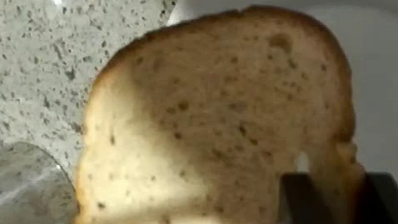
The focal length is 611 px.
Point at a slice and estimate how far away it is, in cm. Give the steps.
Position in the image: (203, 138)
Edge pixels: (82, 143), (356, 156)
Size in the image = √((356 − 82)² + (156 − 143)²) = 274 px
Actual size ≈ 8.1 cm
Depth = focal length × actual size ÷ size in the image = 611 × 8.1 ÷ 274 = 18.1 cm
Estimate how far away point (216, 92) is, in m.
0.173
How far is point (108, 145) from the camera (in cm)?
18.0
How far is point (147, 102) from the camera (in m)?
0.177
